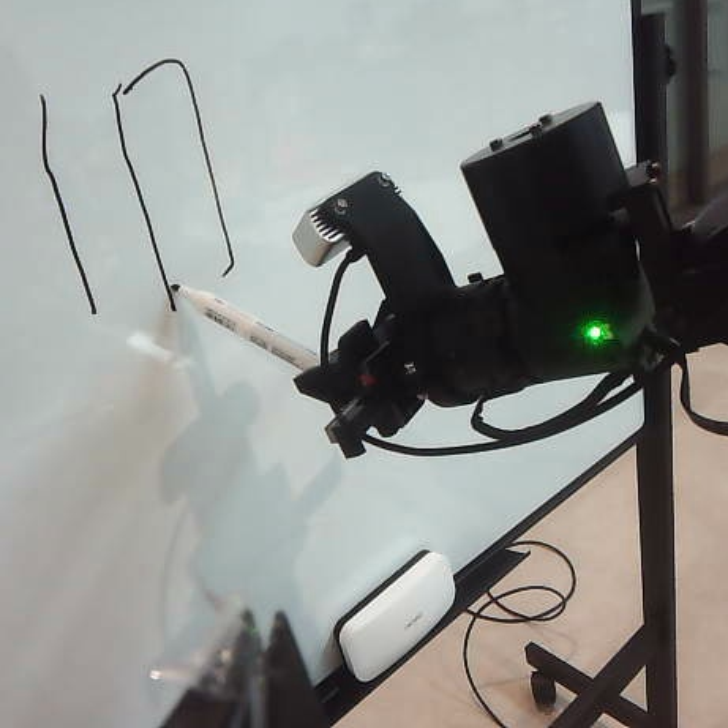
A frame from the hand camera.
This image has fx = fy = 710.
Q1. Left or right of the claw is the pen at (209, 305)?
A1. Left

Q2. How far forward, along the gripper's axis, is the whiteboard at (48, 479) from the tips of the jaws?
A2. 28.8 cm

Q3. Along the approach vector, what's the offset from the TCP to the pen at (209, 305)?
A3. 37.6 cm

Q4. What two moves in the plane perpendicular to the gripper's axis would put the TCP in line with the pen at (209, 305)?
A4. 7.7 cm to the left / 13.0 cm down

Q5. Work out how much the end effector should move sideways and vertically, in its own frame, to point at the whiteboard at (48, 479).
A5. 16.9 cm to the left / 20.9 cm down

